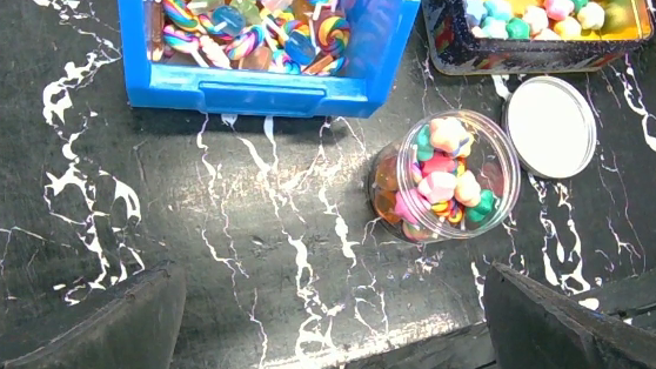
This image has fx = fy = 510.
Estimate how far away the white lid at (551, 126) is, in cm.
42.2
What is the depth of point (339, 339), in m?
0.343
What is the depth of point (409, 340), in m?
0.359
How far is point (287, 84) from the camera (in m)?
0.300
